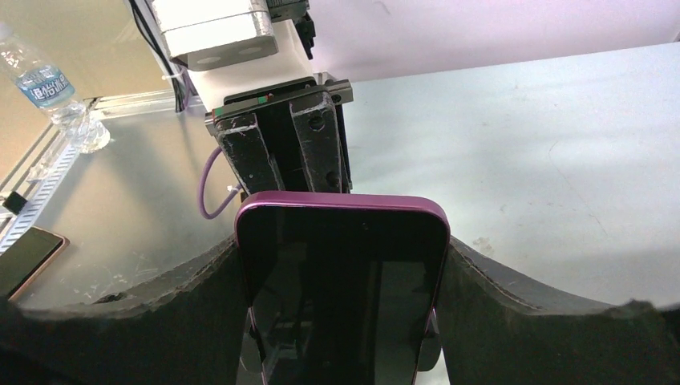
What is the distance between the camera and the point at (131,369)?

The depth is 6.2 cm.

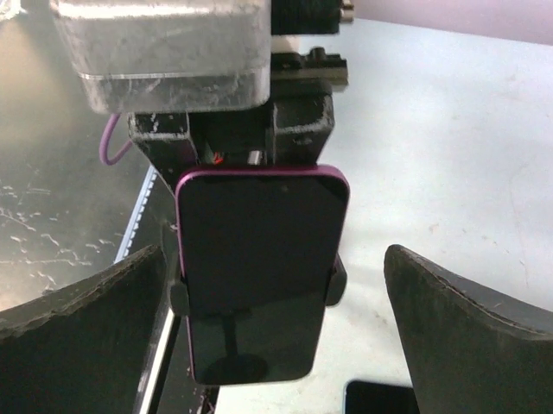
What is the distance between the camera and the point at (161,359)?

The depth is 36.7 cm.

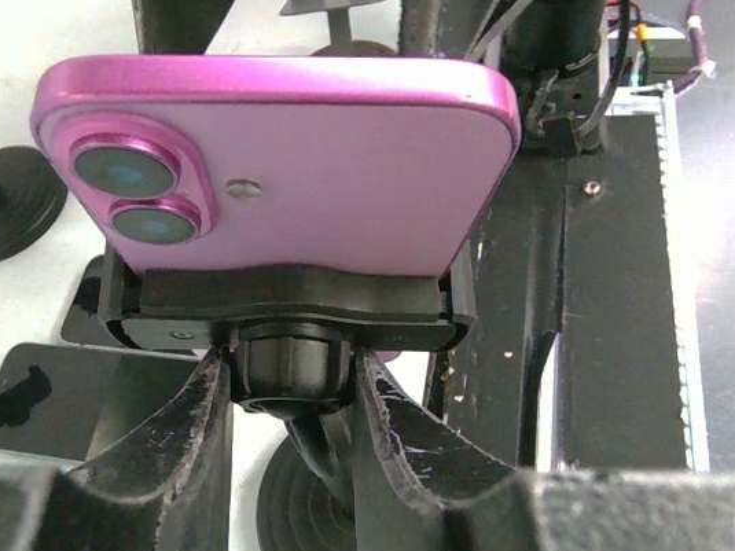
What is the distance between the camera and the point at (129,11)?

The depth is 58.3 cm.

